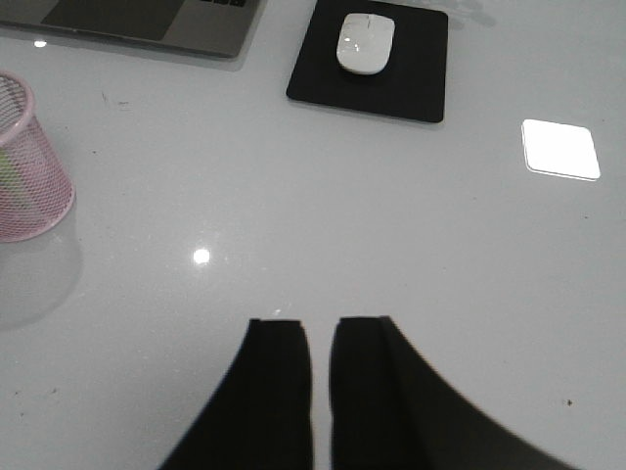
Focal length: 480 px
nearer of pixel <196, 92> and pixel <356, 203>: Pixel <356, 203>
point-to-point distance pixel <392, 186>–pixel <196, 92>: 0.226 m
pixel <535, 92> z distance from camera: 0.531 m
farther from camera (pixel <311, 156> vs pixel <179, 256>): Pixel <311, 156>
